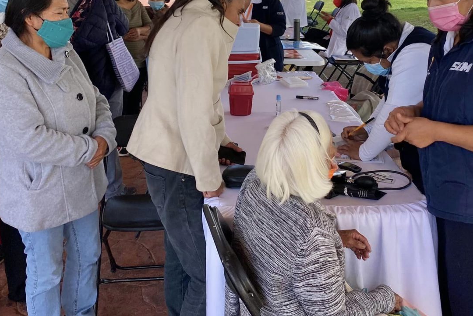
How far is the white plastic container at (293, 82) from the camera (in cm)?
365.6
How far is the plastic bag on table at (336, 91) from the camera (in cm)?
352.1
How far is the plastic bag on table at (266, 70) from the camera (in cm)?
379.5
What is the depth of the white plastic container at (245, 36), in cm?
411.3
